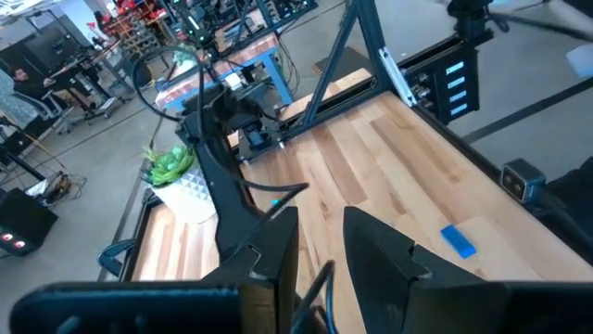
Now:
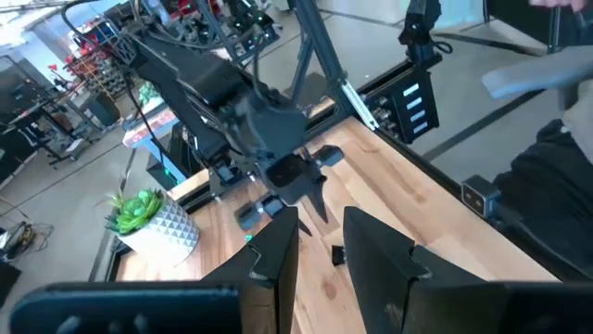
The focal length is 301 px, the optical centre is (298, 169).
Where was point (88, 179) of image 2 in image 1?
[119, 137]
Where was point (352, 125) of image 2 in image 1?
[388, 100]
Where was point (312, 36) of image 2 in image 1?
[357, 2]
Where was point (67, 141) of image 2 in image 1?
[101, 99]
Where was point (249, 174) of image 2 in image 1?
[279, 141]
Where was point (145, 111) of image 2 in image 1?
[177, 73]
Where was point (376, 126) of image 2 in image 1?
[414, 103]
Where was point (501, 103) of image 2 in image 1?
[550, 93]
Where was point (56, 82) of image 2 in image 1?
[93, 39]
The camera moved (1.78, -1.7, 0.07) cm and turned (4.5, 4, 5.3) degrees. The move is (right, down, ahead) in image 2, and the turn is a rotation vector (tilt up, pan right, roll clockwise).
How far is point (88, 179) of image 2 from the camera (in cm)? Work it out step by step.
In image 1: (119, 137)
Lens distortion: small
Corrected for the turn = (119, 137) rotated by (-4.5, -4, -5.3) degrees = (89, 178)
Shift in x = 89 − 88 = 1 px, too small to triangulate
Depth by eye ≈ 421.8 cm
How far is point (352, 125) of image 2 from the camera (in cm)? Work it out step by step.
In image 1: (388, 100)
Lens distortion: small
Corrected for the turn = (388, 100) rotated by (-4.5, -4, -5.3) degrees = (359, 119)
Shift in x = 359 − 352 = 7 px, too small to triangulate
Depth by eye ≈ 76.8 cm
